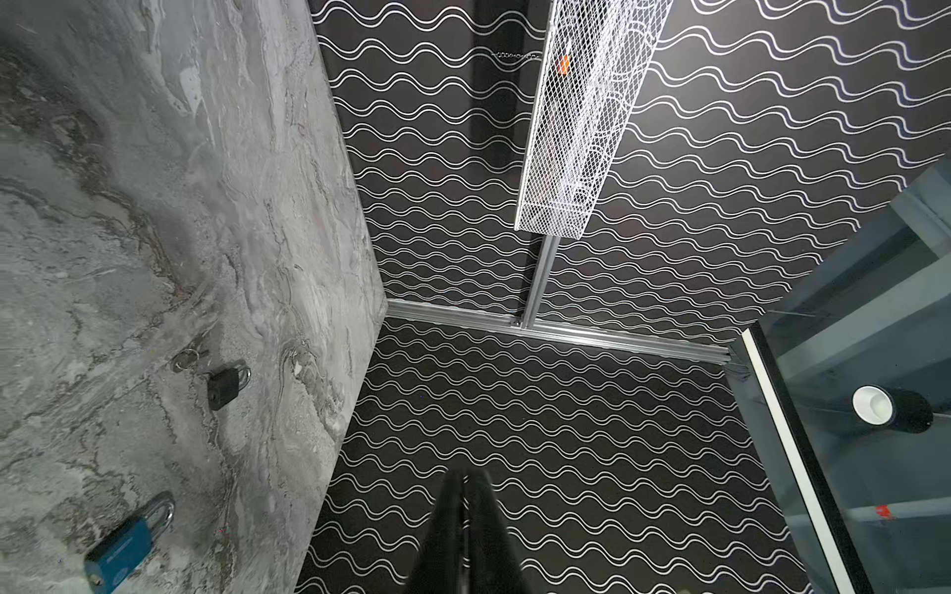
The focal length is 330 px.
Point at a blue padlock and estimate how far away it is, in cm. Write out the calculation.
Location: (130, 543)
Edge pixels: (116, 527), (146, 558)
Apparent span = sqrt((146 - 116)^2 + (558 - 527)^2) = 43 px
Actual span: about 3.7 cm
Distance = focal length * actual span / apparent span = 330 * 3.7 / 43 = 28.4 cm
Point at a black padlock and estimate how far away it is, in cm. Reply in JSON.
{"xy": [225, 386], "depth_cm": 35.0}
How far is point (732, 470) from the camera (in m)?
0.706
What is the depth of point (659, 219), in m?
0.644
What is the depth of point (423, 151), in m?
0.607
